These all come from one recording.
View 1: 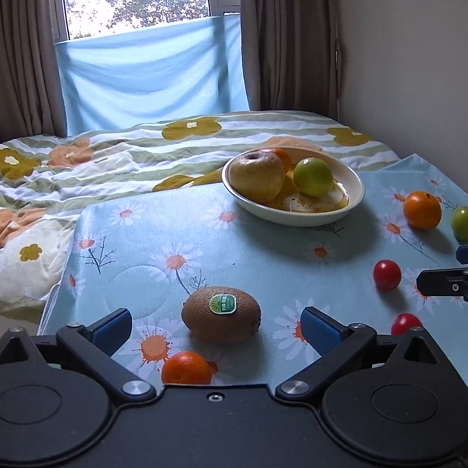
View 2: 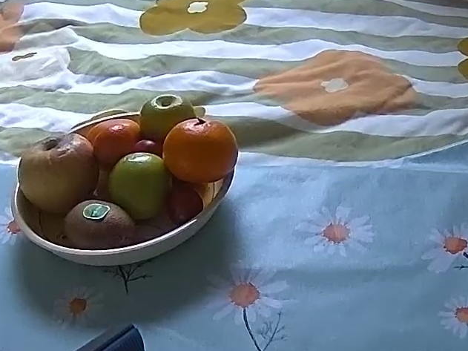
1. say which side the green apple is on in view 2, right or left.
left
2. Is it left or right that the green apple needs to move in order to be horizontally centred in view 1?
left
